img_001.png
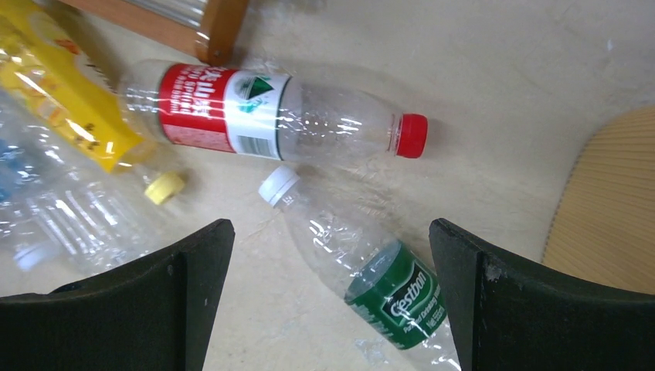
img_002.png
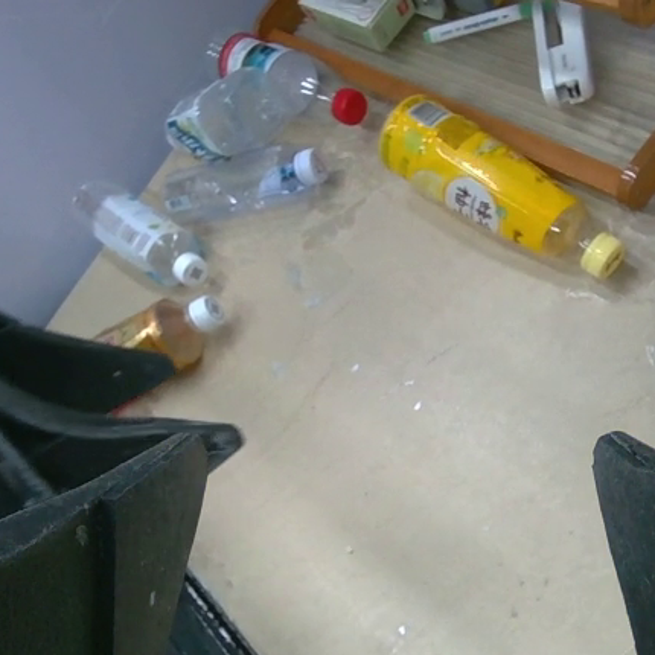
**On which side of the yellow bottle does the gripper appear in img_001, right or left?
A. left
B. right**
B

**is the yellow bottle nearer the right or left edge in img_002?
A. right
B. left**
A

